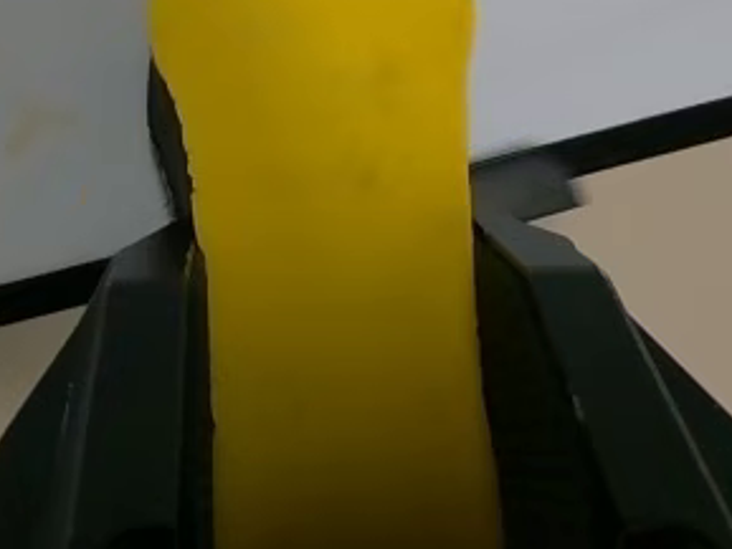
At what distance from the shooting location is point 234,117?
8.5cm

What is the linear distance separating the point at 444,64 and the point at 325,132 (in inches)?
0.49

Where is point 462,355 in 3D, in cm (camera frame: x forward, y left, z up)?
(8.5, -0.8, -0.7)

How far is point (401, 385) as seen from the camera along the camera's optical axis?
0.276ft

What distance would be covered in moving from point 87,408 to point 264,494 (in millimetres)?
21

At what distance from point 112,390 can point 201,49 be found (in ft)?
0.106

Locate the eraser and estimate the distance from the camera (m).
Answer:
(340, 317), 0.084 m

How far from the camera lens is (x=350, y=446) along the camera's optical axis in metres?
0.084

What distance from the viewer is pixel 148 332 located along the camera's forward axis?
7.4cm

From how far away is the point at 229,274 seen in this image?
8.3cm

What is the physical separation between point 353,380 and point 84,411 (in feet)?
0.080

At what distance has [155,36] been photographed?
0.084 metres

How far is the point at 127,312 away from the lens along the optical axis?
0.250 ft

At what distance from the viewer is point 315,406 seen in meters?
0.083

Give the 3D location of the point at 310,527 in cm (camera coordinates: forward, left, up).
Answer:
(8.4, 0.5, -2.0)
